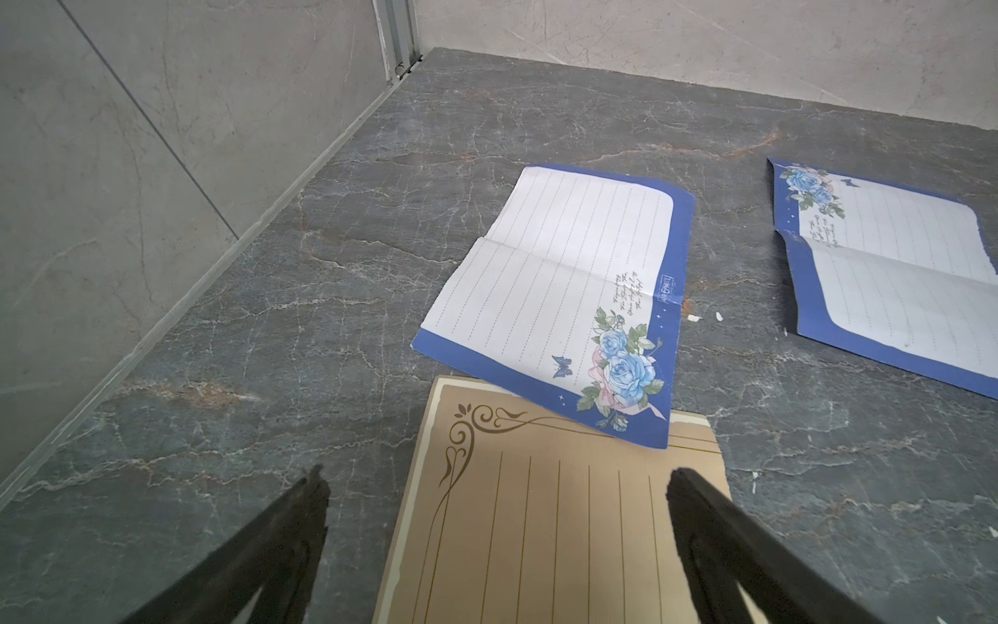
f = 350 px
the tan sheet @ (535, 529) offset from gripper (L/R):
Right by 1.4 centimeters
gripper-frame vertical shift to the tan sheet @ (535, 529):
Down by 4.4 centimeters
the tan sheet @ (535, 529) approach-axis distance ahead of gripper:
1.8 centimeters
